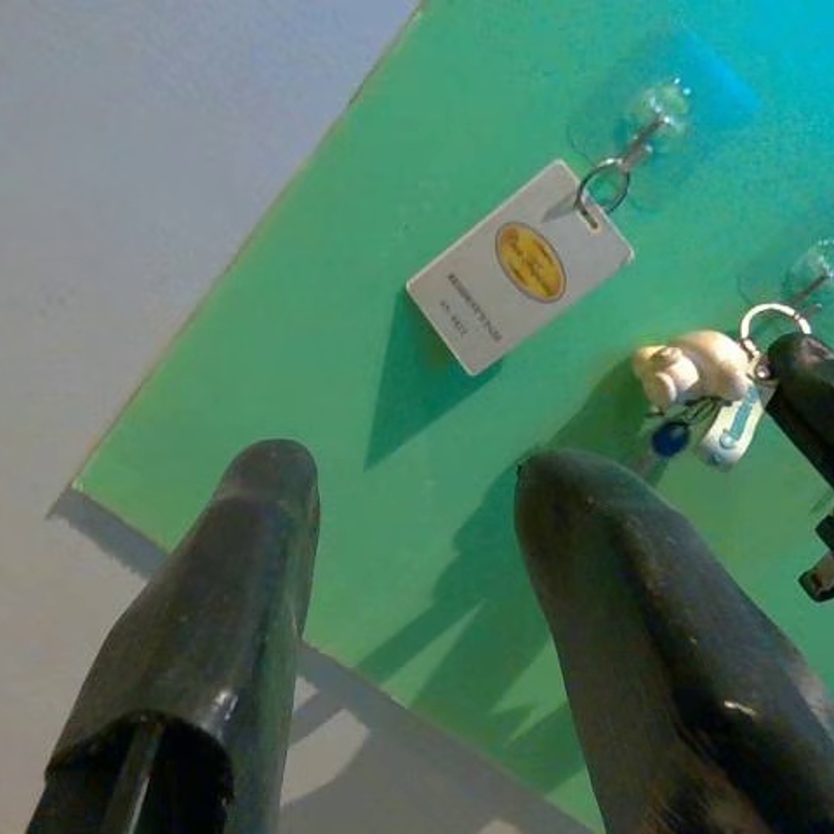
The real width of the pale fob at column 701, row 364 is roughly 2.6 centimeters.
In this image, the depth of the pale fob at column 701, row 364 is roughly 27.2 centimeters.
